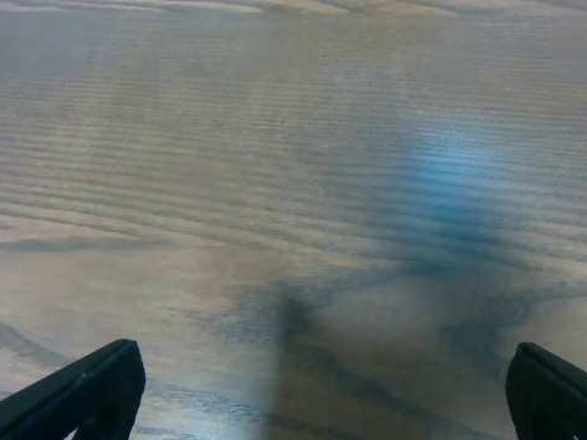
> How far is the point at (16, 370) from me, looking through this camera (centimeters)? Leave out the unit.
19.4
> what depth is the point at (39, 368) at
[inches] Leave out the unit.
7.6
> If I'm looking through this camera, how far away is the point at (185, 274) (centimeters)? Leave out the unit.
20.4
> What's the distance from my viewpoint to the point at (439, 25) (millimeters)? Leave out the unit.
256
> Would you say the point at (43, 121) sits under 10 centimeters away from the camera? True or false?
false
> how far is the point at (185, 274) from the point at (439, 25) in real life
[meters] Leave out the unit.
0.224
